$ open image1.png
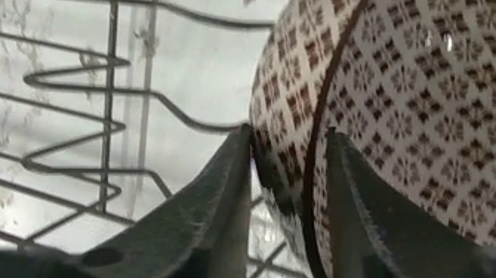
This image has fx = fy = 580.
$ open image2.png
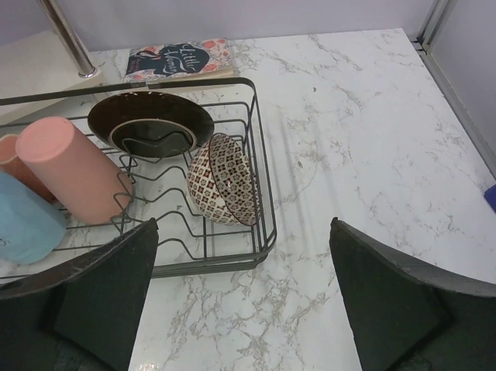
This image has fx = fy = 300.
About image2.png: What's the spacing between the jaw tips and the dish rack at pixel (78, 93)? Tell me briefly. That's about 0.369 m.
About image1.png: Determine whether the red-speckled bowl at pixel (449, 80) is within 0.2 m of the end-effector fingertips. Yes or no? Yes.
